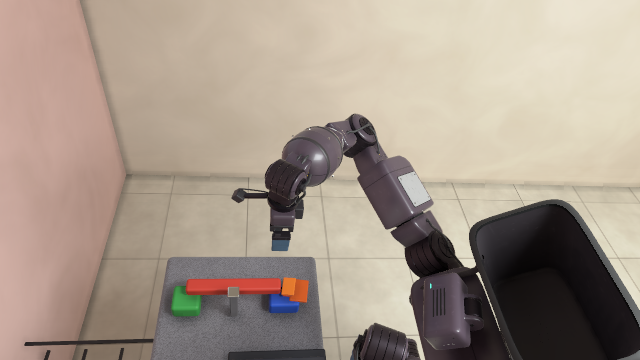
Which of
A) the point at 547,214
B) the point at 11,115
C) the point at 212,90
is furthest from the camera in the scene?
the point at 212,90

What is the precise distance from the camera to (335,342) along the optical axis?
83.94 inches

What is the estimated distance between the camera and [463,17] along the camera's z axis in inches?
83.60

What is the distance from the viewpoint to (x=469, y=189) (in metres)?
2.977

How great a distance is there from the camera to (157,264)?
229.7cm

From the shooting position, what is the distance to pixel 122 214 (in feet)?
8.147

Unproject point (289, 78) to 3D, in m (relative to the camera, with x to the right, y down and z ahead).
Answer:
(-0.157, -0.522, 2.289)

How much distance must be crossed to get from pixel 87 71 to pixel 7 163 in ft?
2.568

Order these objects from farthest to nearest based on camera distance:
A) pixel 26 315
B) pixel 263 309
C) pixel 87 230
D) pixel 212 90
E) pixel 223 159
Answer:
pixel 223 159, pixel 212 90, pixel 87 230, pixel 26 315, pixel 263 309

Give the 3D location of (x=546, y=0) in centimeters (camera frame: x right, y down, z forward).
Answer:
(106.6, -84.5, 209.6)

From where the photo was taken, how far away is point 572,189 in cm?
310.9

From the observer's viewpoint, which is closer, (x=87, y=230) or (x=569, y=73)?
(x=87, y=230)

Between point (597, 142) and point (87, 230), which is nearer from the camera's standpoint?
point (87, 230)

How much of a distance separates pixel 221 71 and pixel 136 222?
96.4 centimetres

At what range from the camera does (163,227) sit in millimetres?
2459

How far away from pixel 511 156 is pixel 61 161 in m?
2.509

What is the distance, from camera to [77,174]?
1.936 m

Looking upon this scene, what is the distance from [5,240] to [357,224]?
5.729 feet

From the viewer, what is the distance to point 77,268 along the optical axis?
6.439 ft

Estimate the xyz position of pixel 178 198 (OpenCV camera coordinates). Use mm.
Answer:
(-830, 109, 2611)

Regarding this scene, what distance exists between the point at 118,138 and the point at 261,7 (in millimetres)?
1124

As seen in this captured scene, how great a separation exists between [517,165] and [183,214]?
2.134 m
